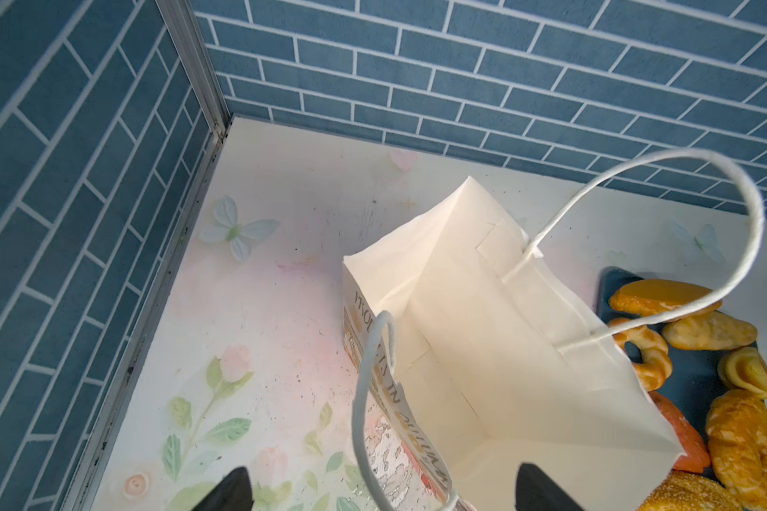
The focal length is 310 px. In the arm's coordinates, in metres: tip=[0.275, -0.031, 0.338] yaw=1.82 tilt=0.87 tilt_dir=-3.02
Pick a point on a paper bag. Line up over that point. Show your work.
Paper bag: pixel (512, 374)
Spot straight below the gripper: (341, 448)
Gap right in the picture: about 0.154 m
Gap up in the picture: about 0.062 m
Picture right, in the arm's axes = (cos(yaw), sin(yaw)) = (cos(1.82), sin(1.82)) = (-0.247, 0.969)
Picture up, in the arm's axes = (-sin(yaw), cos(yaw)) = (-0.969, -0.247)
Move = gap right * picture right + gap up * picture up = 0.154 * (-0.247, 0.969) + 0.062 * (-0.969, -0.247) = (-0.098, 0.134) m
New position = tip + move = (0.275, -0.031) + (-0.098, 0.134) = (0.177, 0.103) m
Distance to move = sqrt((-0.098)^2 + 0.134^2) = 0.166 m
Lined up before moving (within 0.02 m)? 0.166 >= 0.02, so no
